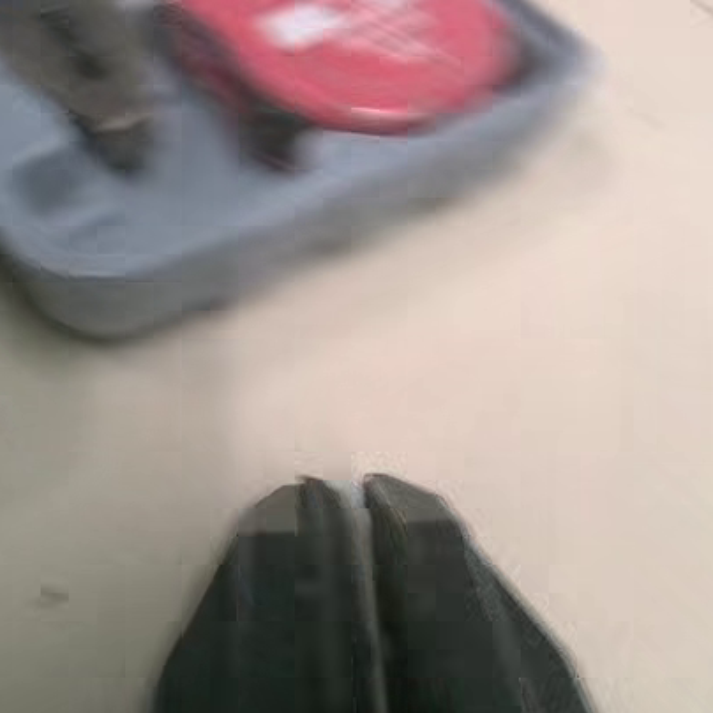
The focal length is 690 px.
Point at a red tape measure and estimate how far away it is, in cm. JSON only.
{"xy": [348, 45], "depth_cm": 13.2}
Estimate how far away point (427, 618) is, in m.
0.065
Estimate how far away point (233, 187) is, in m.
0.130
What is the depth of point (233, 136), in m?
0.137
